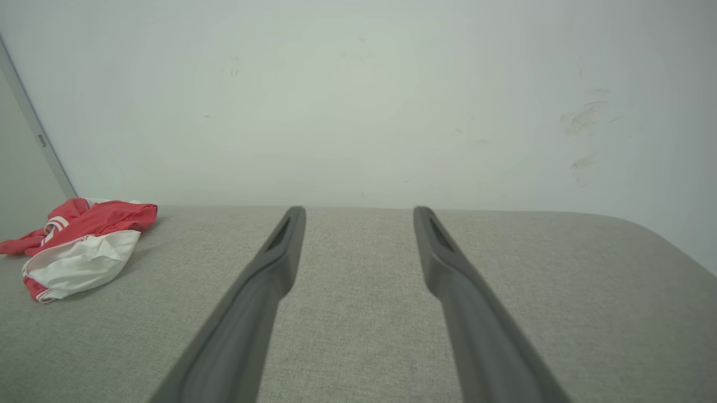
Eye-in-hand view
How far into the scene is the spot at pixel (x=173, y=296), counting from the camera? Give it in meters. ~0.302 m.
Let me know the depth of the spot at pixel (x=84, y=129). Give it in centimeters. ~76.9 cm.
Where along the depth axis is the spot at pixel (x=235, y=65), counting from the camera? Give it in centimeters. ~61.2 cm.
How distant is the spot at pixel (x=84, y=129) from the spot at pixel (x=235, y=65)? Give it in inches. ~22.1 in.
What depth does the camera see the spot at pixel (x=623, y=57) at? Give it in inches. ~18.7 in.
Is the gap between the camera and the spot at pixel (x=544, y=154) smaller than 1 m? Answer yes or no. Yes.
